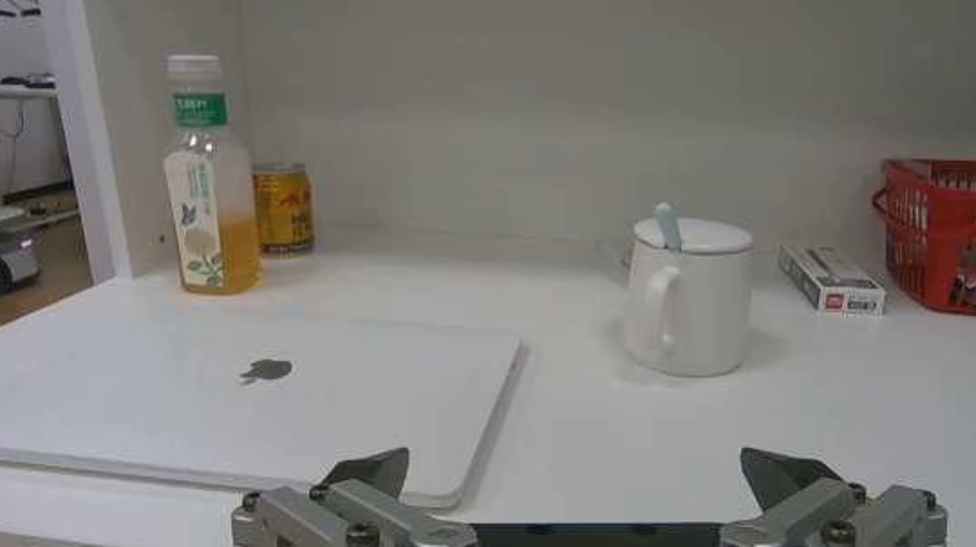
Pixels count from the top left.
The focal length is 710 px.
How much jaw opening does the white mug require, in centimeters? Round it. Digits only.
=> 8
How long do you think the juice bottle is, in centimeters? Round it. Digits only.
=> 20
